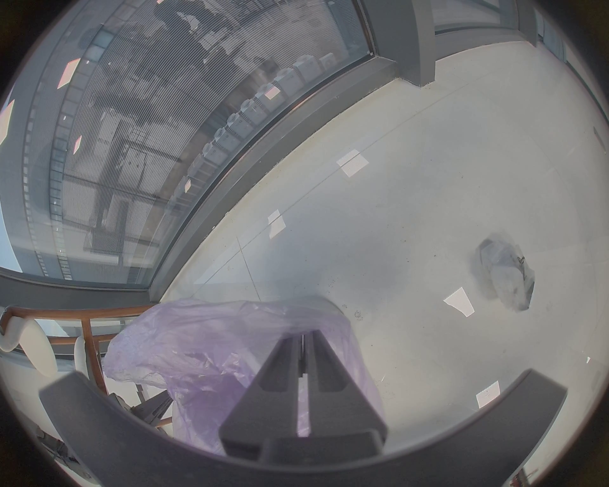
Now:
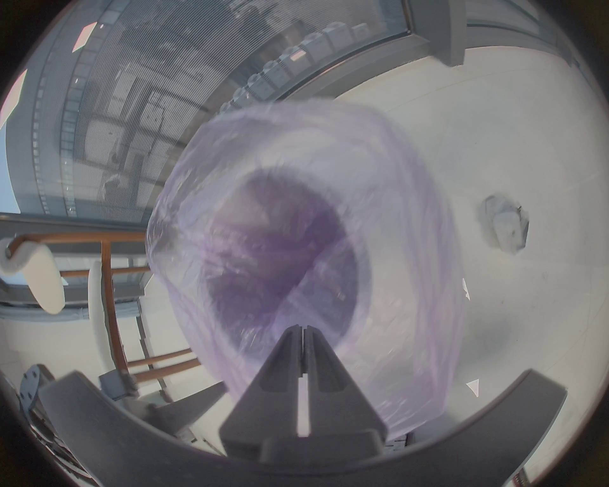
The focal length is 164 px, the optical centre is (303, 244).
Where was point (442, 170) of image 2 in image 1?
[426, 221]
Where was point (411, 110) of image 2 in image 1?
[382, 151]
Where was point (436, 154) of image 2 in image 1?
[417, 202]
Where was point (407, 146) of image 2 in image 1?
[383, 197]
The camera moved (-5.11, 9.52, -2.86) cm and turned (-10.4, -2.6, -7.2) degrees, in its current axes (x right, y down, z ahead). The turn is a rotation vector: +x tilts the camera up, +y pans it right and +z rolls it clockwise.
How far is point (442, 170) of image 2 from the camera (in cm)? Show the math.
In image 1: (426, 221)
Lens distortion: too large to triangulate
Depth by eye ~ 25.2 cm
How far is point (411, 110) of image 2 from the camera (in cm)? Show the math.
In image 1: (382, 151)
Lens distortion: too large to triangulate
Depth by eye ~ 27.2 cm
